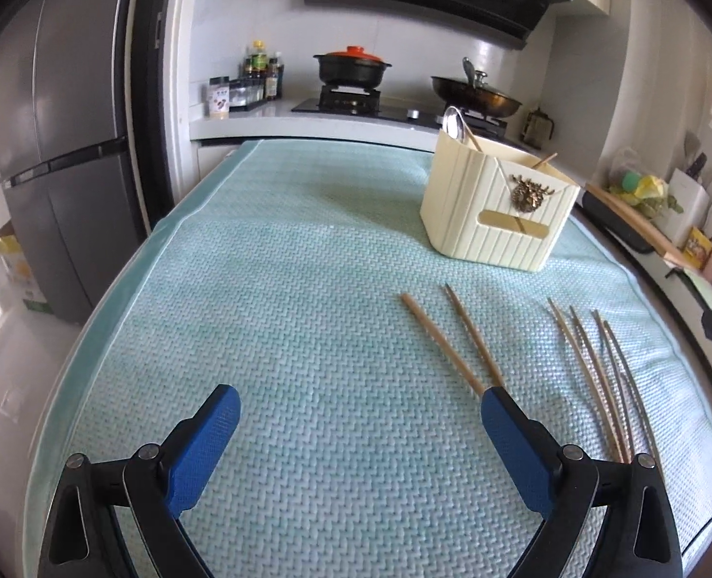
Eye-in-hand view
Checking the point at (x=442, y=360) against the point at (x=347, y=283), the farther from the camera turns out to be the point at (x=347, y=283).
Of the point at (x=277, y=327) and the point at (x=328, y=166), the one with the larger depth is the point at (x=328, y=166).
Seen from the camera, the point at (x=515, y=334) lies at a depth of 24 cm.
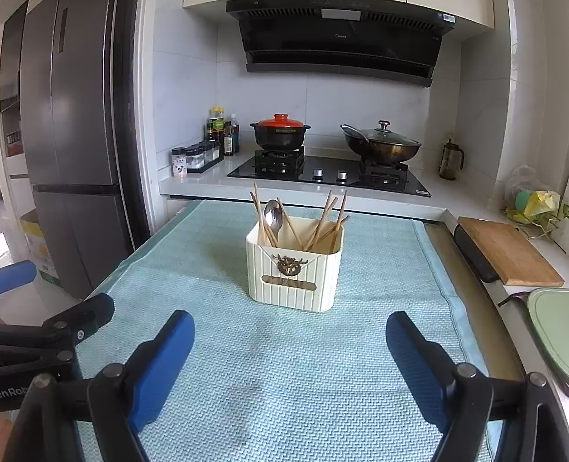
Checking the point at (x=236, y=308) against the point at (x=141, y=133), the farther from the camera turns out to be the point at (x=141, y=133).
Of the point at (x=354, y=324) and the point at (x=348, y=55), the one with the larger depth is the point at (x=348, y=55).
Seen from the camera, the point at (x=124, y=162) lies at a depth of 89 cm.
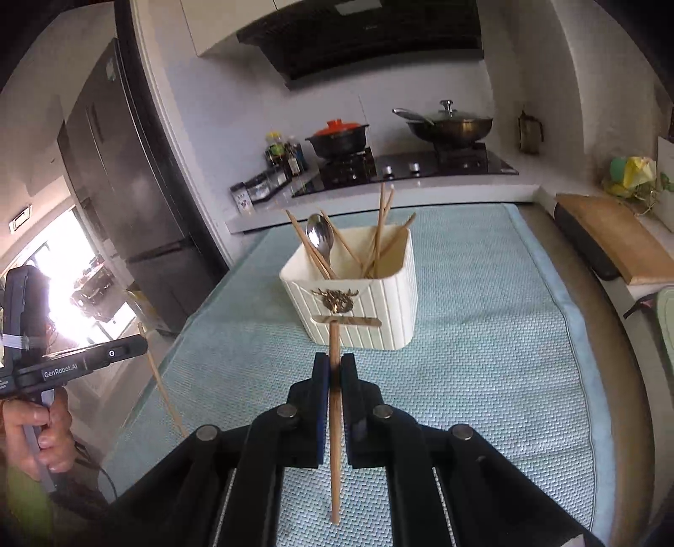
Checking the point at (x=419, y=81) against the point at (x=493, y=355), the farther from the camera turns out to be the point at (x=419, y=81).
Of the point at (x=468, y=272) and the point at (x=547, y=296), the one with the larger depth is the point at (x=468, y=272).
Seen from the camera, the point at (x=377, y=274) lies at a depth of 36 cm.
